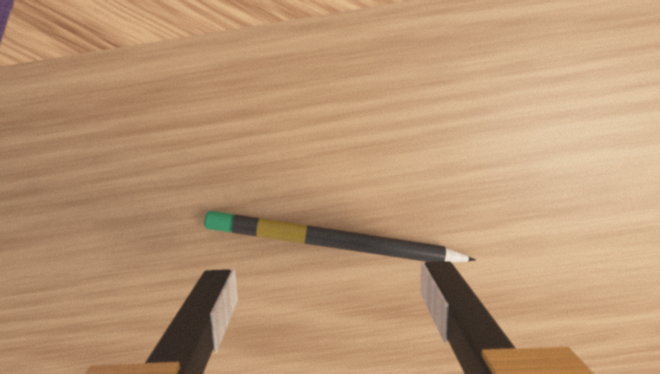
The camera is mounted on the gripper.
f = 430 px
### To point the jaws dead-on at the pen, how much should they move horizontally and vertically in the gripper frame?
Move 0.2 centimeters to the right and 0.6 centimeters up.

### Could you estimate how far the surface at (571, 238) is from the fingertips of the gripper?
Something like 12.1 centimeters.

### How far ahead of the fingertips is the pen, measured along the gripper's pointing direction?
Around 3.0 centimeters forward.

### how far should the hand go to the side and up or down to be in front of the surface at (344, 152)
Shift 0.8 centimeters to the right and 4.4 centimeters up.

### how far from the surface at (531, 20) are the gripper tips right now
13.6 centimeters in a straight line.

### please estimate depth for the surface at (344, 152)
Estimated at 19.1 centimeters.

